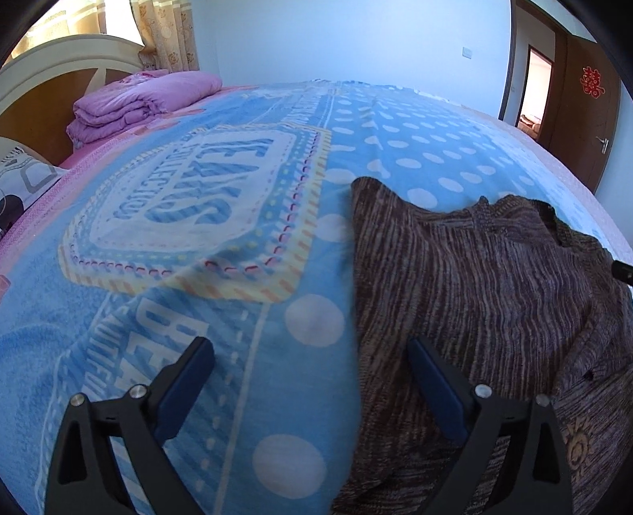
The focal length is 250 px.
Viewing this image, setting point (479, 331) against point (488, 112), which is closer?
point (479, 331)

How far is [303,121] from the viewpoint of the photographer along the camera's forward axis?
0.347m

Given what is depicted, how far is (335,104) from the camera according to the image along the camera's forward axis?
46.3 cm

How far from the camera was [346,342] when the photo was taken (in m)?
0.111

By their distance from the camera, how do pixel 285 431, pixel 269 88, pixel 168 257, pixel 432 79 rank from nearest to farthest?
pixel 285 431
pixel 168 257
pixel 269 88
pixel 432 79

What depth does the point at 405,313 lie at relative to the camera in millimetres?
115

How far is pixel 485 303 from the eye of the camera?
127 millimetres

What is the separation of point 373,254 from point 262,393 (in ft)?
0.312

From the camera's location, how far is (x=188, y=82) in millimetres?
635

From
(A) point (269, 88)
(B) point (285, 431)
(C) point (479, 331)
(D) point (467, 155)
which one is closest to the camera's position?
(B) point (285, 431)

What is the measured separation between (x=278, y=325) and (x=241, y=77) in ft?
7.373

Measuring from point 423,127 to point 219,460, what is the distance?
1.721 ft

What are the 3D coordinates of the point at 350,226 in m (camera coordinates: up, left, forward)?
(0.022, -0.024, 0.173)

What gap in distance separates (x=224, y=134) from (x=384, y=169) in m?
0.236

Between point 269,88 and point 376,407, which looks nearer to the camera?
point 376,407

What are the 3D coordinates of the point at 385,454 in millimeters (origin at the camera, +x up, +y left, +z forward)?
(-77, -28, 71)

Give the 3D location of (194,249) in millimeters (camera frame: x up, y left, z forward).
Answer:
(6, 85, 156)

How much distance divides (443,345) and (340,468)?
7.5 centimetres

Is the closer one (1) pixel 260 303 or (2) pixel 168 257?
(1) pixel 260 303

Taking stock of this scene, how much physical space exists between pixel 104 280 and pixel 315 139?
0.906 feet

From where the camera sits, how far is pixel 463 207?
8.36 inches

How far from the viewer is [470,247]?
6.34 inches

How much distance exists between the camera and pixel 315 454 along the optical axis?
0.244 feet
